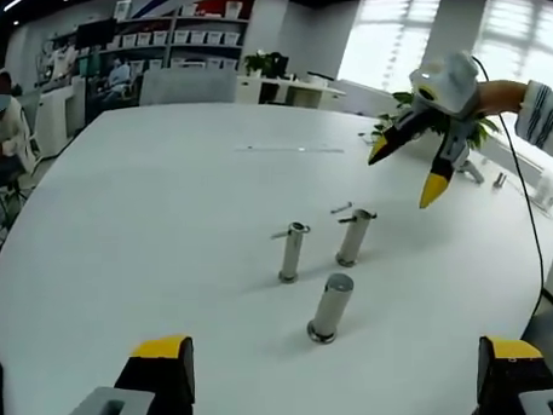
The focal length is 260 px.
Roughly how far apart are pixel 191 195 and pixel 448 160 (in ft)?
1.138

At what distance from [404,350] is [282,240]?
183mm

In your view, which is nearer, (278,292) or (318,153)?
(278,292)

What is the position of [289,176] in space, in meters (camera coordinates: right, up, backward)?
(0.023, 0.057, -0.462)

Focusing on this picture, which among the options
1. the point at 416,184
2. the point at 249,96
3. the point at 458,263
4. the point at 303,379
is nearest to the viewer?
the point at 303,379

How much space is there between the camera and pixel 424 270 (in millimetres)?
282

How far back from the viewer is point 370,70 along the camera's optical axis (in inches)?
126.36

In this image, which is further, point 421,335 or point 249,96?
point 249,96

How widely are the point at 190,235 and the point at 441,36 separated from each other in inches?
128.34

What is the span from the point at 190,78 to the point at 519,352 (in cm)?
121.3

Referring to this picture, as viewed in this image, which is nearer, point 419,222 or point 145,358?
point 145,358

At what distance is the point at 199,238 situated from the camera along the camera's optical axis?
286 mm

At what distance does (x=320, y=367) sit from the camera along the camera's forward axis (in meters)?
0.170

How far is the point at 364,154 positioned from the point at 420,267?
1.472ft

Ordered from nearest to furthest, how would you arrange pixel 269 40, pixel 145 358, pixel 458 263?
1. pixel 145 358
2. pixel 458 263
3. pixel 269 40

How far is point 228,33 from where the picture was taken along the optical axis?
407.3 centimetres

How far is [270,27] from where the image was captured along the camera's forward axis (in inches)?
167.41

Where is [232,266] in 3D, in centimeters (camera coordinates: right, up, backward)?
(-4.6, -5.9, -25.7)

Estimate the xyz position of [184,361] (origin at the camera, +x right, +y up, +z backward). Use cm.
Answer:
(-3.7, -5.4, -7.8)

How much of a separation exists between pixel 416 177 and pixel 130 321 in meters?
0.663

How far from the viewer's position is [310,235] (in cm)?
31.9

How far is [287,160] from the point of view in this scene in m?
0.531

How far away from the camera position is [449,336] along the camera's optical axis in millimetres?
192
